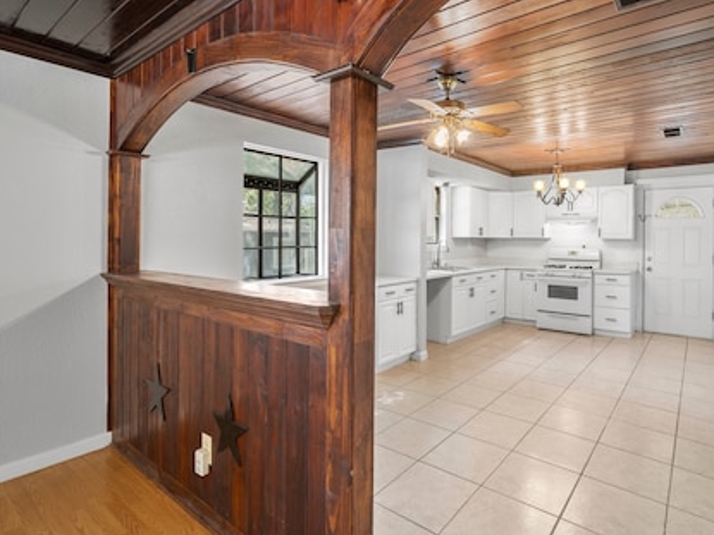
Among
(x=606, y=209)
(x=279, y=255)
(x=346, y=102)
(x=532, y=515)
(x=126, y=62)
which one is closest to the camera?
(x=346, y=102)

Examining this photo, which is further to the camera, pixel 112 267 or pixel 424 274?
pixel 424 274

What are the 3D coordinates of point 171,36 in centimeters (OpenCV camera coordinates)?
(-91, -119, 226)

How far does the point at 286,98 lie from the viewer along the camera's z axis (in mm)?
3258

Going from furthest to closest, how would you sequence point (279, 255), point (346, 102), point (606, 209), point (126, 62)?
point (606, 209) → point (279, 255) → point (126, 62) → point (346, 102)

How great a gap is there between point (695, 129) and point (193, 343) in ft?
14.9

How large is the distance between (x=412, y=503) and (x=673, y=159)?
535 centimetres

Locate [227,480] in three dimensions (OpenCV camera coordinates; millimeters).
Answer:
(-536, 940, 2048)

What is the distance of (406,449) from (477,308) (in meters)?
3.24

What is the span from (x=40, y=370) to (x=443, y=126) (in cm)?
283

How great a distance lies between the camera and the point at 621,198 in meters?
5.09

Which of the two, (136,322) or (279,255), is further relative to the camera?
(279,255)

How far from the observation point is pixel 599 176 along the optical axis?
5.38 m

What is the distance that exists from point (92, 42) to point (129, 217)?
103 cm

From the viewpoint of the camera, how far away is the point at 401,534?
6.52 ft

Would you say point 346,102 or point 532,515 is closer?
point 346,102

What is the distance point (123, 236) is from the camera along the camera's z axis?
2.97 m

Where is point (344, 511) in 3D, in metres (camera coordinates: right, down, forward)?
(-0.02, 0.81, 1.47)

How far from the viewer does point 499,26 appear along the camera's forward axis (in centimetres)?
193

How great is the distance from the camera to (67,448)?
2932mm

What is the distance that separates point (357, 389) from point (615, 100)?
294cm

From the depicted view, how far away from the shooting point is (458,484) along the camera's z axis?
2308mm

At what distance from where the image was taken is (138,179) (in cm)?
301
